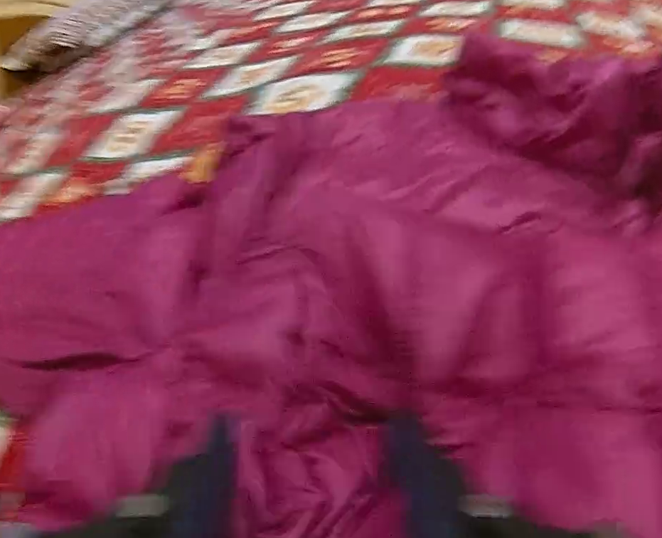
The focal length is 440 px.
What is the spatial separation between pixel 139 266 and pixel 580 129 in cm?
18.8

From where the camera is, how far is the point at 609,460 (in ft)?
0.28

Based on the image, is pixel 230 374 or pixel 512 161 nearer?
pixel 230 374

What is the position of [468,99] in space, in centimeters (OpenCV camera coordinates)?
(6.6, -8.2, 19.3)

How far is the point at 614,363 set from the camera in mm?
101

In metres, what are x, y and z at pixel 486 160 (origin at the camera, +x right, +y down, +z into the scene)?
(0.064, -0.045, 0.170)

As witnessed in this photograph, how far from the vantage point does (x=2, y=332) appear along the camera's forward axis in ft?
0.59

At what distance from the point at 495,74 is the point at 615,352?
0.14 metres

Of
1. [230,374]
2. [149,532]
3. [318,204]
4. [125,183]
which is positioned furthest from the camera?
[125,183]

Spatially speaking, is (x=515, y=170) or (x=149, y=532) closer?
(x=149, y=532)

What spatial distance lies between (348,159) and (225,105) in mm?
203

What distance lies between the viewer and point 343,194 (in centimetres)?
16.2

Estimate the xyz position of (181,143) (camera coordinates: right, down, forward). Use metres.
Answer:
(-0.109, -0.095, 0.305)

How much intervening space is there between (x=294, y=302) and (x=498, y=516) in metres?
0.09

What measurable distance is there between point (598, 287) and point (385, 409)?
7.8cm

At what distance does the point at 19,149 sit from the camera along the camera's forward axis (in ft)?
1.52

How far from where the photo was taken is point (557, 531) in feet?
0.20

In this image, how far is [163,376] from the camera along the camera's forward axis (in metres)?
0.13

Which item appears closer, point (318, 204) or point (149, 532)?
point (149, 532)

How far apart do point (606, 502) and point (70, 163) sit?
442 mm

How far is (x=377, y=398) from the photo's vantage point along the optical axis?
0.11 metres

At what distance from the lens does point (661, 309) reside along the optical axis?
4.34 inches

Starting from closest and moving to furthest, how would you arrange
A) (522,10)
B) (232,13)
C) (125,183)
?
(125,183) < (522,10) < (232,13)
